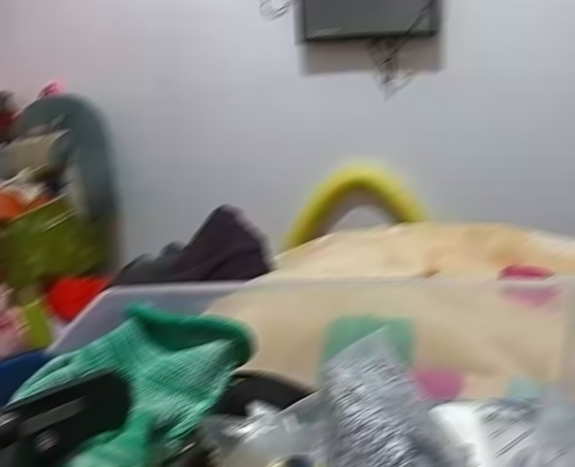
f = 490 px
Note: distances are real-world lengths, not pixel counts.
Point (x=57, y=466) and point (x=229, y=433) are 0.055 m apart.
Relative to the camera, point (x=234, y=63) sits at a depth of 1.515 m.
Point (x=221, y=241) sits 0.883 m from the camera.
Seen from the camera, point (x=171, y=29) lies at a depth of 1.533 m.
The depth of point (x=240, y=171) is 1.627 m.
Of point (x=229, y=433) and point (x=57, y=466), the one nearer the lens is point (x=57, y=466).
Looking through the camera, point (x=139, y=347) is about 0.175 m away.
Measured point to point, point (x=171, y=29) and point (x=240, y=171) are 0.557 m apart.
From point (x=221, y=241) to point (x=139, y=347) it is 0.710 m.
